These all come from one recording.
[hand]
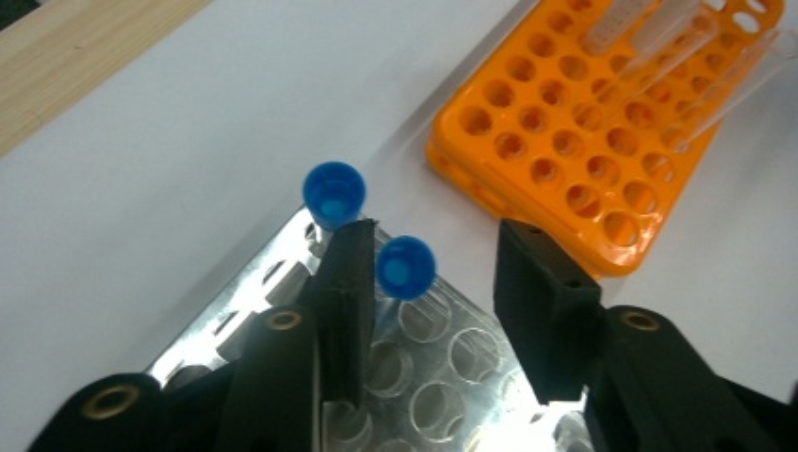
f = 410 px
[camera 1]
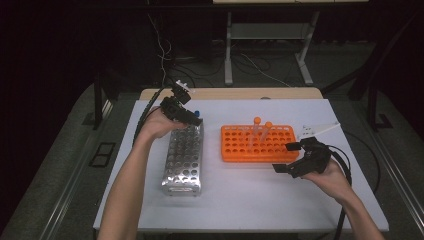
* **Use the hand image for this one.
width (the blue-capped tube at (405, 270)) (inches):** 0.5
